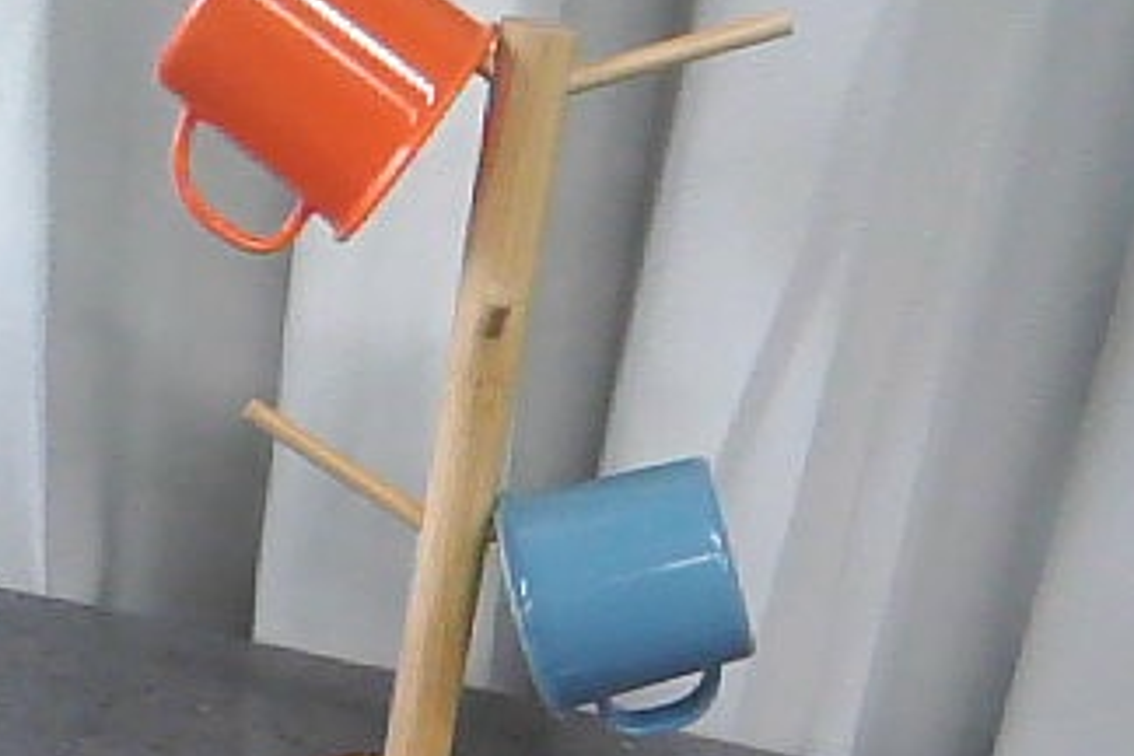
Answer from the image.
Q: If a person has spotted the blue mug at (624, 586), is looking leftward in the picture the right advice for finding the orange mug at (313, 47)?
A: Yes
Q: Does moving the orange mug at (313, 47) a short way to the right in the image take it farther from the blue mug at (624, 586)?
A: No
